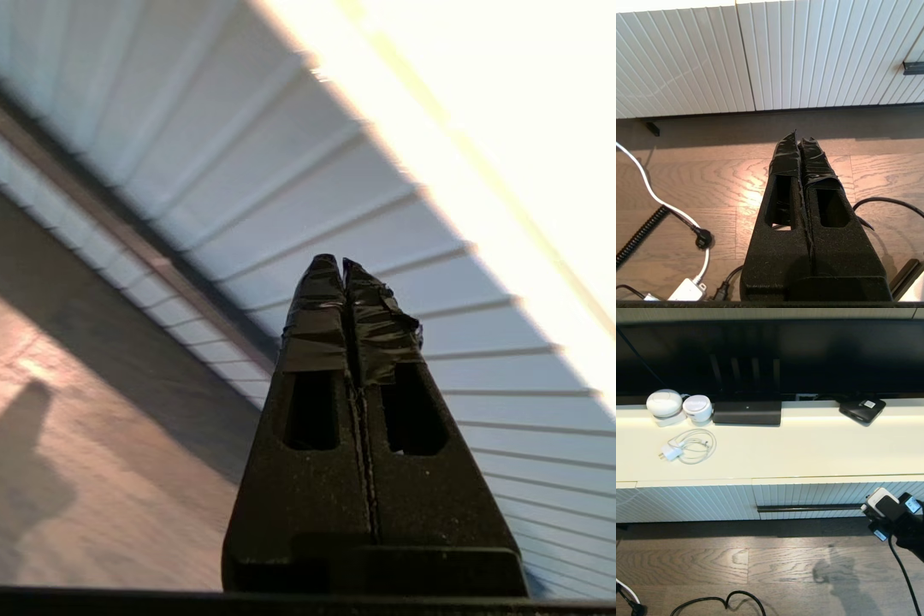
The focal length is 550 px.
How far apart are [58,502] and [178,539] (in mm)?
112

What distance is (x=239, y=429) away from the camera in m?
0.54

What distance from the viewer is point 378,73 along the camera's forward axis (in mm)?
144

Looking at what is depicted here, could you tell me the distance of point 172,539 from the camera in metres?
0.49

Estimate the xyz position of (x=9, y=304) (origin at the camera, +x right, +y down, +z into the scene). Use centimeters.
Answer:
(-25.0, -0.3, 45.2)

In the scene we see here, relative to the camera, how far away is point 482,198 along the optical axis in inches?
6.11

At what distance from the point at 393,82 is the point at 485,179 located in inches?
1.47

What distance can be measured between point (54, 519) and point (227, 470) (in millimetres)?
156

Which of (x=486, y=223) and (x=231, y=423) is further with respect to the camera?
(x=231, y=423)

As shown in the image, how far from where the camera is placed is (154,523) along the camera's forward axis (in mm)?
489

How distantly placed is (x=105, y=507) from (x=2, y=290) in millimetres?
205

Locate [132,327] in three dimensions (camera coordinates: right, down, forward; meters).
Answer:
(-0.161, 0.017, 0.499)

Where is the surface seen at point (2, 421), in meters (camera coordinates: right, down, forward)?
(-0.249, 0.092, 0.439)

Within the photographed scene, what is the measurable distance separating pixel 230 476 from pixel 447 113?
44.7 cm

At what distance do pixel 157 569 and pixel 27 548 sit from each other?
112mm

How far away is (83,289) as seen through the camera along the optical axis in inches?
18.98

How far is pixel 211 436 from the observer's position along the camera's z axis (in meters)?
0.52

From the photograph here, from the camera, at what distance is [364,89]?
0.14m

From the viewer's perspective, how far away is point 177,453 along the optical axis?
0.51m
